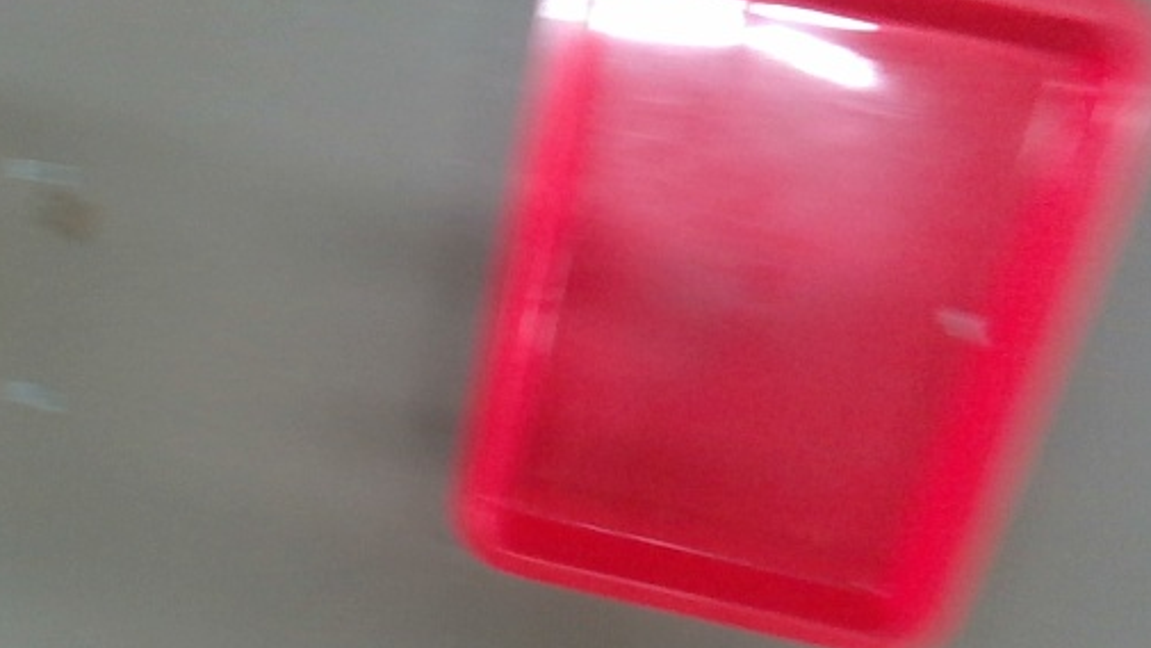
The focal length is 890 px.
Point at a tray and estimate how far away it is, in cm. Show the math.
Location: (810, 272)
Endpoints: (509, 231), (1076, 339)
Size in pixels = √((1076 − 509)² + (339 − 231)²) = 577 px
Real size ≈ 28.9 cm
Depth = focal length × real size / size in pixels = 890 × 28.9 / 577 = 44.6 cm
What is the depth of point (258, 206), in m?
0.472
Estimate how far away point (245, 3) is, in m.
0.443
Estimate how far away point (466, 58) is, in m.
0.437
